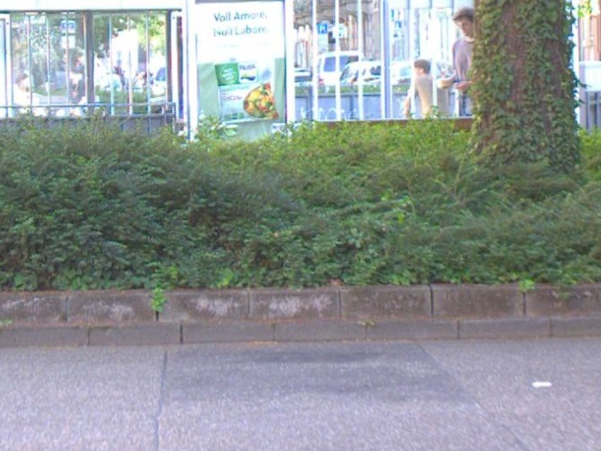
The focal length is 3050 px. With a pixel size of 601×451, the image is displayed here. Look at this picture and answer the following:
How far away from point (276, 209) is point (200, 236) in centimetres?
48

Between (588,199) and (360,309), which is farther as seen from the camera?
(588,199)

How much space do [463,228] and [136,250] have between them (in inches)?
76.7

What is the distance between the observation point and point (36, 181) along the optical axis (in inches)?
688

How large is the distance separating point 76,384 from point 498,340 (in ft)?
10.9

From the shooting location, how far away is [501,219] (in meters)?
17.7

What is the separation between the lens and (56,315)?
674 inches

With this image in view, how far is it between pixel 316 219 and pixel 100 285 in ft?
4.98

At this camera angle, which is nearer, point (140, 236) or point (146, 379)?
point (146, 379)

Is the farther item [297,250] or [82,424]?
[297,250]

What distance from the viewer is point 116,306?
17075 millimetres

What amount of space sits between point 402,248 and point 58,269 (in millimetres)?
1973

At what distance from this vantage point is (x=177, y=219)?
57.3 ft

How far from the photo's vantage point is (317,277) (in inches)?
680

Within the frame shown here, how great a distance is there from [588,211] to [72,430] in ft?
20.9

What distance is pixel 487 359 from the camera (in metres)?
15.4

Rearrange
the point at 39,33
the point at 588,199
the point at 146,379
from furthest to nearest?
the point at 39,33, the point at 588,199, the point at 146,379

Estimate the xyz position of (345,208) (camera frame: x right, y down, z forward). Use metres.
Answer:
(0.27, -0.10, 18.44)

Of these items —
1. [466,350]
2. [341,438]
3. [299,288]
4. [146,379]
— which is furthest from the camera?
[299,288]

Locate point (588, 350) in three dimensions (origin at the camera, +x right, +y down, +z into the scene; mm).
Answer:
(1485, 639, 15846)

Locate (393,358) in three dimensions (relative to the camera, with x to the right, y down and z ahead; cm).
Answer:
(47, 67, 1565)

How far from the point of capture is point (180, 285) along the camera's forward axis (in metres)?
17.3

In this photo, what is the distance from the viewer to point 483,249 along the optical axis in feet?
57.1
